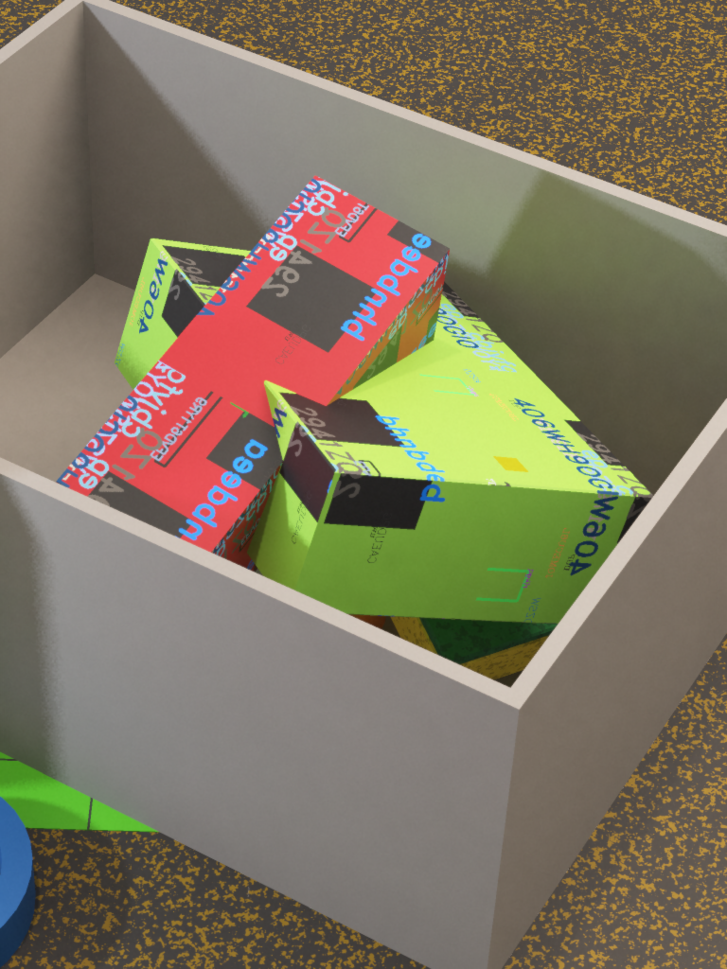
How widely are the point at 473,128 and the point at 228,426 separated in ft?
1.621

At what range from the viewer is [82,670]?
3.234 ft

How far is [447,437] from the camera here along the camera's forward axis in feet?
3.248

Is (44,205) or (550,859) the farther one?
(44,205)

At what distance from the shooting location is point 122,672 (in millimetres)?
972

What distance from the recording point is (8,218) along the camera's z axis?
1.198 m

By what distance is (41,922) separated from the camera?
3.253 ft

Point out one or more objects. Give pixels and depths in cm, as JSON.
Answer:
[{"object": "box", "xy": [416, 469], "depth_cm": 95.2}]

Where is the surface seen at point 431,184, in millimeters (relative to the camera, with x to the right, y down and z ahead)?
(31, -139, 1136)

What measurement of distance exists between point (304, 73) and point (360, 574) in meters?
0.295

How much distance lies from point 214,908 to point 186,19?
670 mm

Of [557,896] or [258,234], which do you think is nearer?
[557,896]

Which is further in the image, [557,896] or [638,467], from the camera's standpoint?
[638,467]

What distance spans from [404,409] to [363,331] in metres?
0.036

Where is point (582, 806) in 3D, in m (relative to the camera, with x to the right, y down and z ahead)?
(0.090, 0.132, 1.001)

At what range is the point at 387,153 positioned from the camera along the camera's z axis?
3.736ft

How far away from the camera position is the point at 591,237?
1.105 meters

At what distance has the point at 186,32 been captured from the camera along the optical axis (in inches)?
45.91
